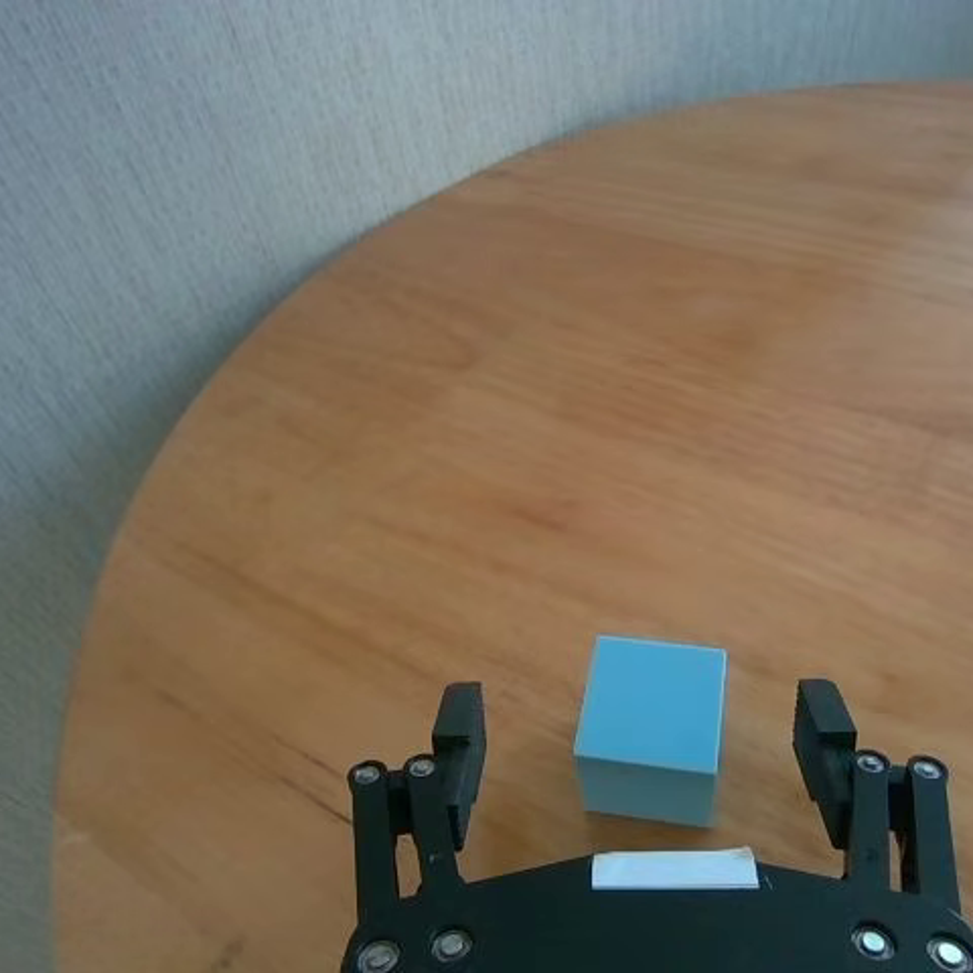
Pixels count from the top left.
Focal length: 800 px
Q: How wide does the hand have to open to take the blue cube? Report lengths in centimetres. Answer in JSON.
A: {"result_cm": 2.9}
